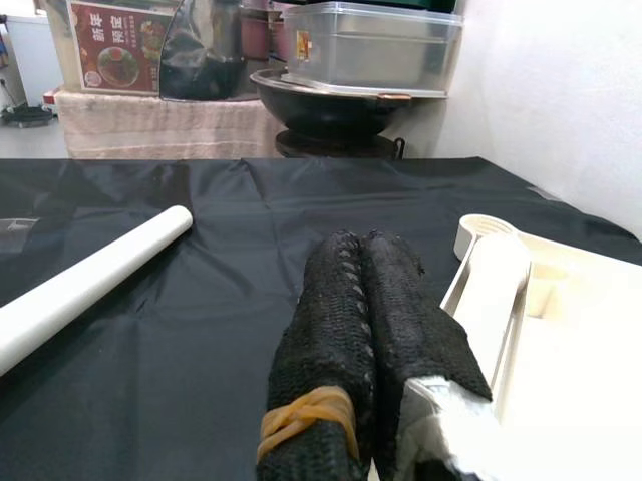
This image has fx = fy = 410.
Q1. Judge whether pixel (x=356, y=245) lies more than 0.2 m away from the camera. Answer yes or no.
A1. No.

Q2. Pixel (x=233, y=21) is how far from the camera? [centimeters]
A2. Approximately 104.0 cm.

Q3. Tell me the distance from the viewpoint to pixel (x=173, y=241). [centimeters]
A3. Approximately 39.8 cm.

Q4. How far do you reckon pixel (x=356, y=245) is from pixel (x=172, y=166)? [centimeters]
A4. Approximately 56.2 cm.

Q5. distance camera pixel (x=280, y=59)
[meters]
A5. Approximately 1.132 m.

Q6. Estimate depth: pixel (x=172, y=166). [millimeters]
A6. Approximately 591 mm.

